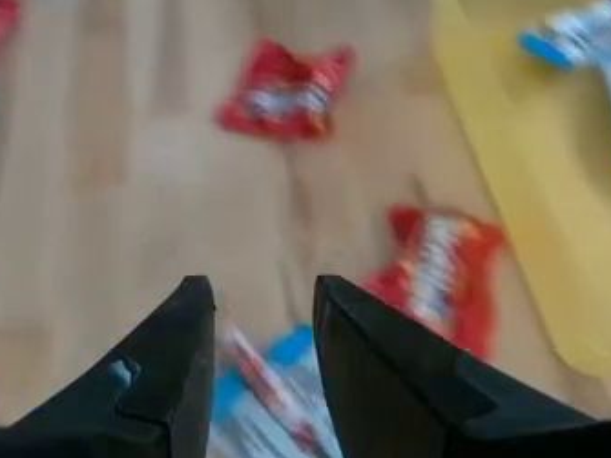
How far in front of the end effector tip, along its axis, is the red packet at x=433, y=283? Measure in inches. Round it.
Around 7 inches forward.
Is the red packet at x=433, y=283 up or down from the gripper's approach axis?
Go down.
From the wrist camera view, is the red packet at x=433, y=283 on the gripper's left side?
No
